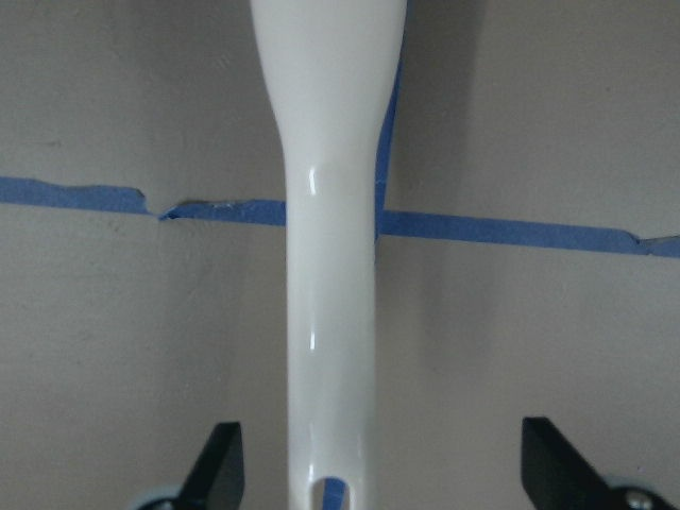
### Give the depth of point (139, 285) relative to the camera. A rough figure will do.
Its depth is about 195 millimetres.

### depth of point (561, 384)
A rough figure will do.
It's roughly 220 millimetres from the lens.

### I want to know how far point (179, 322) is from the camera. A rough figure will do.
Maybe 202 millimetres.

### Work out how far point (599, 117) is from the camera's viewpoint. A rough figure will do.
Point (599, 117) sits about 177 millimetres away.

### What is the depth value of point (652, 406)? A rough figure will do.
Close to 227 millimetres.

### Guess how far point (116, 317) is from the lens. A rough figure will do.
That's 200 millimetres.

